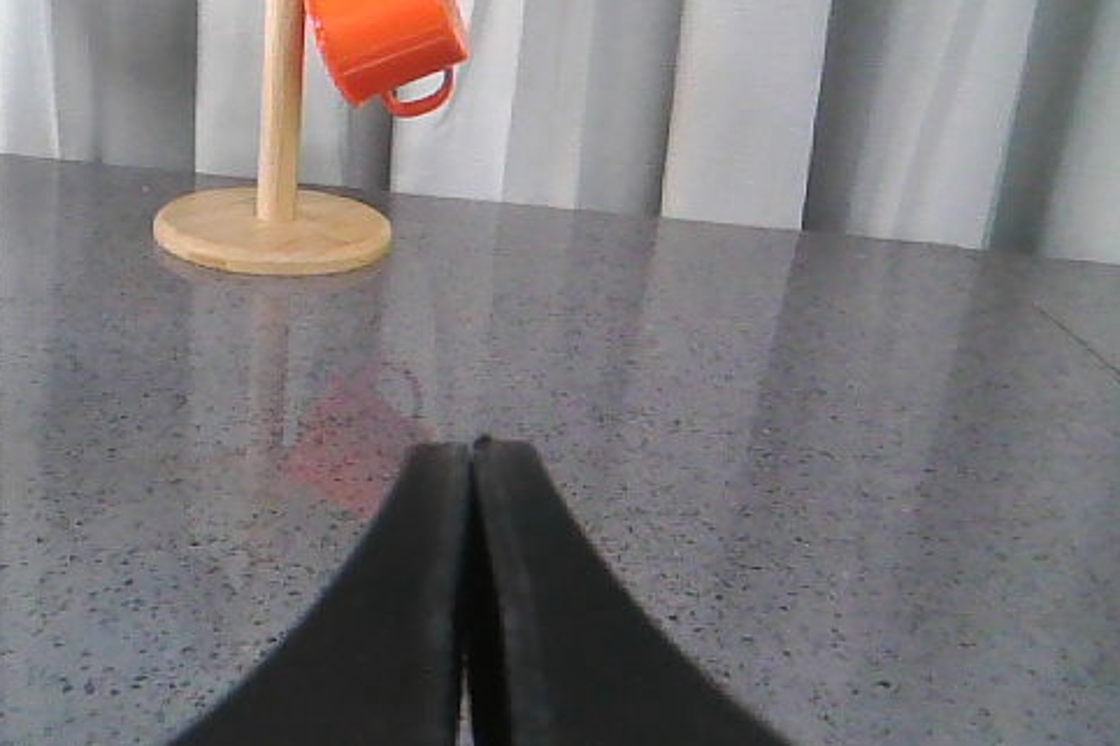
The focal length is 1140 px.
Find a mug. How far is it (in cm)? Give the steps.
Position in the image: (384, 15)
Endpoints: (324, 58), (459, 13)
Apparent span = √((459 − 324)² + (58 − 13)²) = 142 px
Physical span ≈ 7.4 cm
Distance from the camera = focal length × physical span ÷ apparent span = 1140 × 7.4 ÷ 142 = 59.4 cm
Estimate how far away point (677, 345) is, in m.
0.55
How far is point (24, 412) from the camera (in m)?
0.43
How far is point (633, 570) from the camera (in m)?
0.36
